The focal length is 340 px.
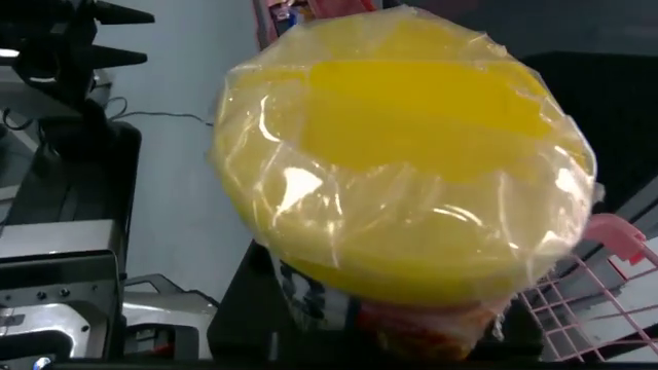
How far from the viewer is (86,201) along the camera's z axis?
49.1 centimetres

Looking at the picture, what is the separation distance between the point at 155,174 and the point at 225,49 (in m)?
0.805

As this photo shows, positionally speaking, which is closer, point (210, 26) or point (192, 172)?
point (192, 172)

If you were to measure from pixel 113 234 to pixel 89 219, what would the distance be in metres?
0.044

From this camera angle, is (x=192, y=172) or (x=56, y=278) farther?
(x=192, y=172)

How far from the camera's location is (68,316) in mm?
409

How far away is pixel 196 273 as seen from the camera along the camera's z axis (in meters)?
1.057

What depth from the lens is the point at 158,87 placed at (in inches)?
62.80

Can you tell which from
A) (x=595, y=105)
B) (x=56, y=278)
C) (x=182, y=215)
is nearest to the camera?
(x=595, y=105)

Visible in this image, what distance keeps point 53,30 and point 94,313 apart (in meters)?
0.346

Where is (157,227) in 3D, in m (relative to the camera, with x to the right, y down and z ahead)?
(-0.579, 0.148, 1.160)

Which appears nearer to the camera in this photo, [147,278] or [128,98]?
[147,278]

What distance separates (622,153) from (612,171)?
22 millimetres

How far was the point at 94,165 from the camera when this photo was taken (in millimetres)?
526

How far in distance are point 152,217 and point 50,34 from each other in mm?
897

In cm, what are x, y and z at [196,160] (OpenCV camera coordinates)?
(-50.8, -9.5, 132.9)

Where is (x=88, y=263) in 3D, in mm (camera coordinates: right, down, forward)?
(-317, 106, 449)

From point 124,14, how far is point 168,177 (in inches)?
36.07

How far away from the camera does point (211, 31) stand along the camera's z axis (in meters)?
1.855

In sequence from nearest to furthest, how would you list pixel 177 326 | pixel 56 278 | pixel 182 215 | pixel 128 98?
pixel 56 278
pixel 177 326
pixel 182 215
pixel 128 98

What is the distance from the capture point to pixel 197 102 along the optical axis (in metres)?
1.515

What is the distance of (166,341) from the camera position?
2.465 feet

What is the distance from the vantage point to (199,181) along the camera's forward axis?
1264 millimetres
